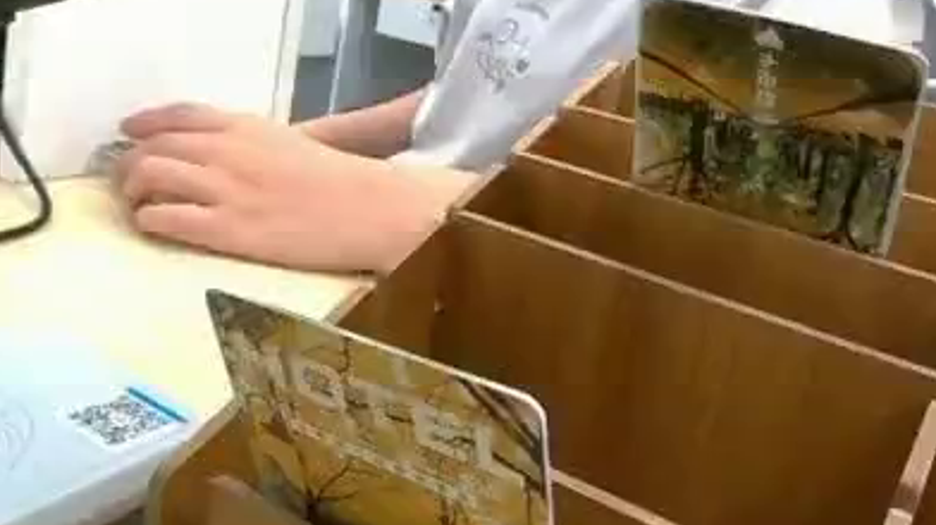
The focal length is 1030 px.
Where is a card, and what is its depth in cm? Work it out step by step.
Position in the image: (779, 106)
Edges: (637, 91), (908, 156)
Size in the image = √((908 − 637)² + (156 − 91)²) = 279 px
Physical size ≈ 5.1 cm
Distance from the camera = focal length × physical size ÷ size in the image = 1030 × 5.1 ÷ 279 = 18.8 cm
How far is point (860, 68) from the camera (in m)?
0.175
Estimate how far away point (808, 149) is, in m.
0.189
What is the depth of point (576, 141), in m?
0.238
